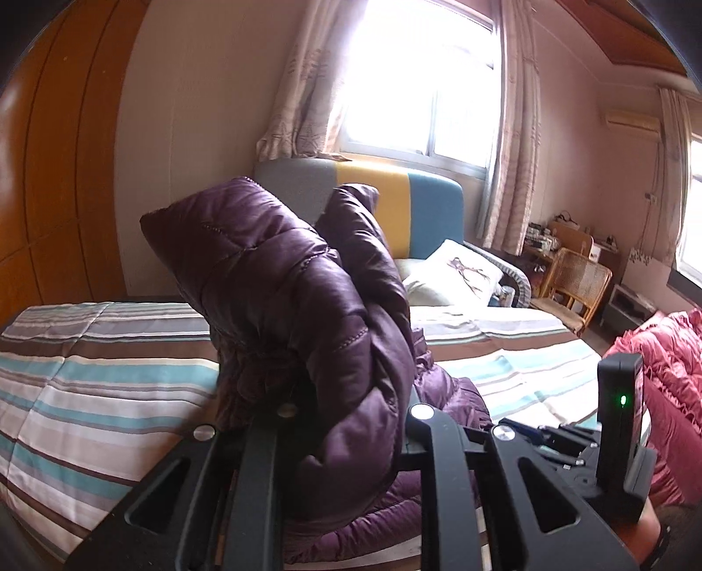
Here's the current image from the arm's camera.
1. Distance of the spot at column 221, row 220 from camera < 0.1 ft?
Nope
2. How far is the purple quilted puffer jacket located at column 285, row 286 from me, looking through this camera? (Use null if it's out of view.)
~0.3 ft
3. Depth of the spot at column 534, row 303 from the viewer?
~4.1 ft
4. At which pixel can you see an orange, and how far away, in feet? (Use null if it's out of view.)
null
5. Where in the image can you see the wicker chair? (Use null if it's out of view.)
column 578, row 276
